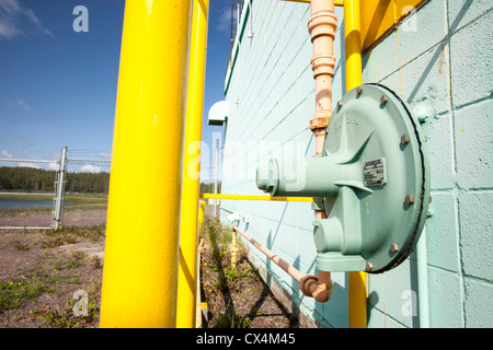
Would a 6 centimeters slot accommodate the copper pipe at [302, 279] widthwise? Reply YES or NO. YES
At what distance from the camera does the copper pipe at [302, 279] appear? 166 centimeters
